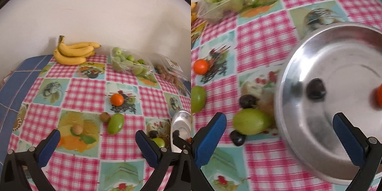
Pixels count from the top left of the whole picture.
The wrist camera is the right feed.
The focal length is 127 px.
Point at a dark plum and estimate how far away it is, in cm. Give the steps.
Position in the image: (316, 89)
Opposite edges: (305, 91), (325, 88)
Span in the image = √((325 - 305)² + (91 - 88)²) = 20 px
Actual span ≈ 2.7 cm
Distance = focal length × actual span / span in the image = 127 × 2.7 / 20 = 17.1 cm
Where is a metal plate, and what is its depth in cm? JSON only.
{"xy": [341, 28], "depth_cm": 17.2}
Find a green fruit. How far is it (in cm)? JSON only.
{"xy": [252, 121], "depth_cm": 15.5}
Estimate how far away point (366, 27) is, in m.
0.16
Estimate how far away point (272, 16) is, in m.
0.26
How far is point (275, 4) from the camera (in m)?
0.27
